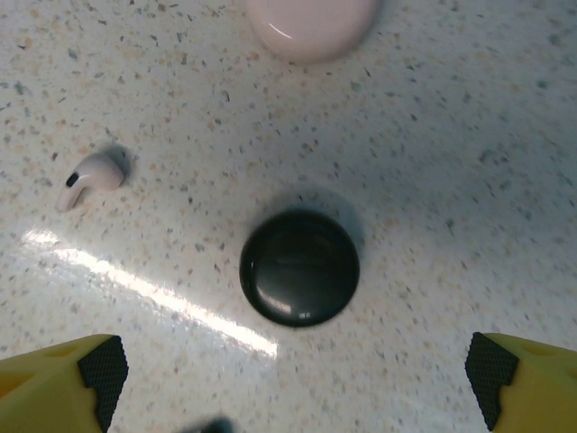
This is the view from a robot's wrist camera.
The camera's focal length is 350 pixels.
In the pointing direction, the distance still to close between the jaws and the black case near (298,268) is 46 mm.
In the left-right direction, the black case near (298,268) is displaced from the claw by 2 mm right.
